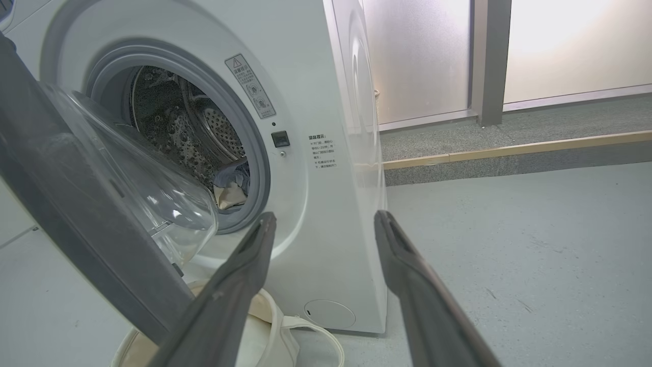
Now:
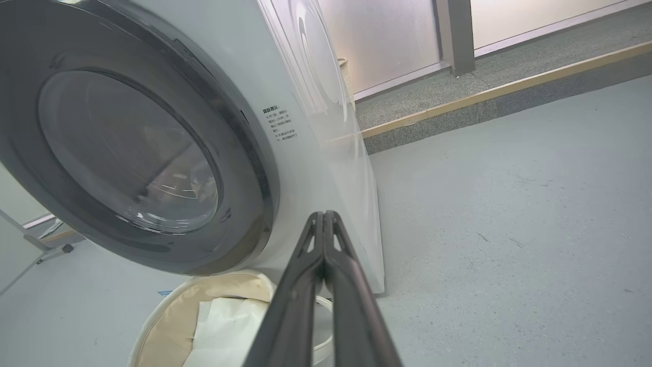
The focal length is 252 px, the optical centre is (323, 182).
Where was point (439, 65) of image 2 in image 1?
[466, 112]
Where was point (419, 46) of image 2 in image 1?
[450, 91]
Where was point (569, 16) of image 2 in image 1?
[600, 88]
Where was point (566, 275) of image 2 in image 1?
[572, 349]
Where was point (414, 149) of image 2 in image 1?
[430, 189]
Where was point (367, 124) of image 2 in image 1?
[387, 156]
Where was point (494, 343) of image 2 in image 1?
out of view
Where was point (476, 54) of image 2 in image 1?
[504, 108]
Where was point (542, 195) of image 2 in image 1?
[556, 262]
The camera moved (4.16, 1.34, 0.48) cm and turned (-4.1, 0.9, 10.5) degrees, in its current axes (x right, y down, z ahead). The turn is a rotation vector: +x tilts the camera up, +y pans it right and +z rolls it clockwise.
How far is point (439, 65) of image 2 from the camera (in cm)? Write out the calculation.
Same point in image 1: (466, 112)
Lens distortion: small
With the camera's turn undone = (466, 112) rotated by (4.1, -0.9, -10.5) degrees = (448, 68)
Disparity in x = 448 − 439 = 9 px, too small to triangulate
Depth by eye ≈ 113.3 cm
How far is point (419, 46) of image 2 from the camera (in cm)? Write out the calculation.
Same point in image 1: (450, 91)
Lens distortion: small
With the camera's turn undone = (450, 91) rotated by (4.1, -0.9, -10.5) degrees = (428, 49)
Disparity in x = 428 − 419 = 9 px, too small to triangulate
Depth by eye ≈ 111.2 cm
